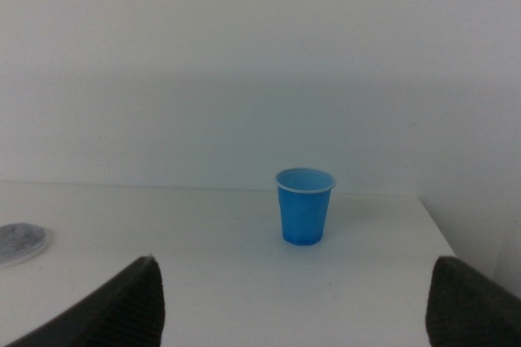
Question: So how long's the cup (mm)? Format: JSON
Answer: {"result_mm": 94}

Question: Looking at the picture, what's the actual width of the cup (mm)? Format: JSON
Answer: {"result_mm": 55}

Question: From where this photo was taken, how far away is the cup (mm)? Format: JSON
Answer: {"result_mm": 529}

